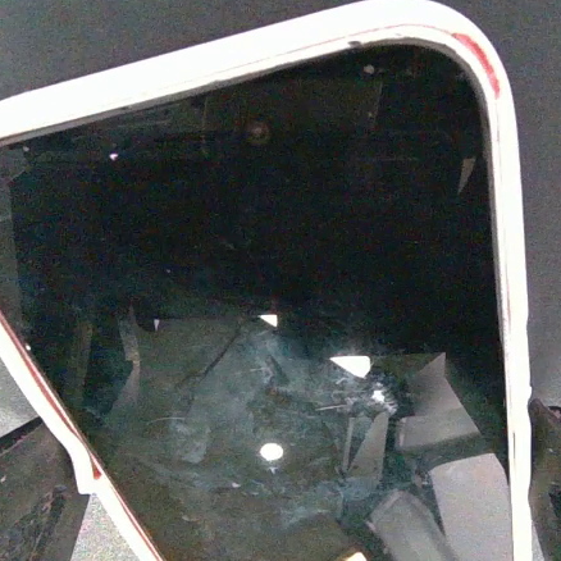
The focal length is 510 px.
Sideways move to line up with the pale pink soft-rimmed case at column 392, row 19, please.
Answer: Right: 1.0 cm
